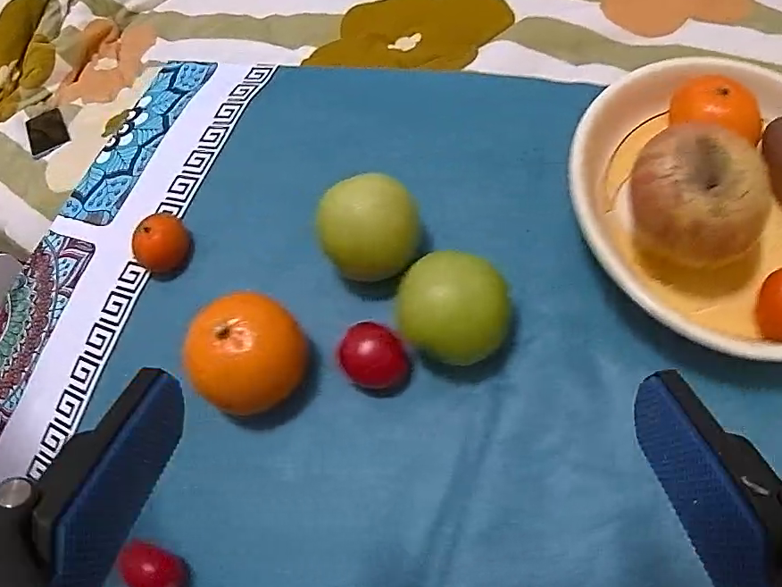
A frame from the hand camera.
Question: In camera-relative terms, what left/right, up/down and forward/back movement carries the red tomato at pixel (153, 573) to the position of the apple at pixel (455, 311)? [millimeters]
Answer: 141 mm right, 128 mm up, 31 mm forward

Question: Compared to the apple, does the big orange at pixel (242, 355) lie to the left or the right in this wrist-camera image?
Answer: left

Question: Within the camera frame, is the big orange at pixel (242, 355) situated up or down from the red tomato at pixel (153, 573)?
Answer: up

Question: In the robot's view, is the apple wider than 25 mm?
Answer: yes

